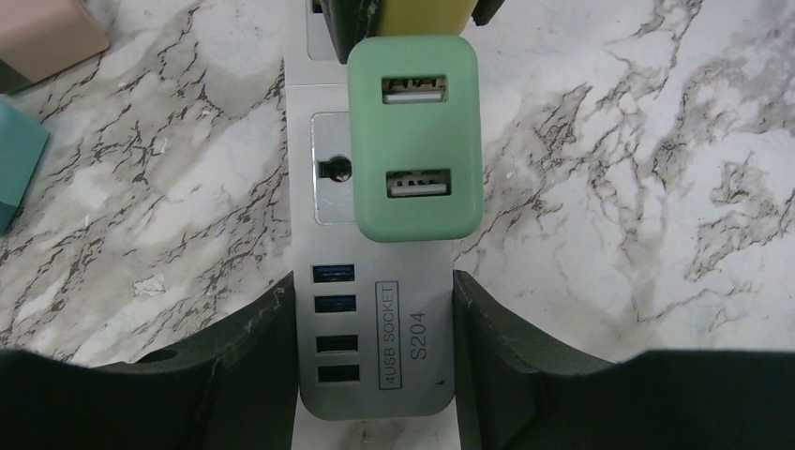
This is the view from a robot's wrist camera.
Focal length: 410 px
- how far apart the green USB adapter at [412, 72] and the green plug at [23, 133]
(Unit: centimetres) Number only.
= 15.1
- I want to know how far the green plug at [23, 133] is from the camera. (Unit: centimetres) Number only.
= 14.4
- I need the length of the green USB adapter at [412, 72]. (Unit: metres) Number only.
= 0.042
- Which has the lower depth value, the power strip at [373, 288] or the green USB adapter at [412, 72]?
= green USB adapter
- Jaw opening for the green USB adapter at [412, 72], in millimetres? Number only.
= 27
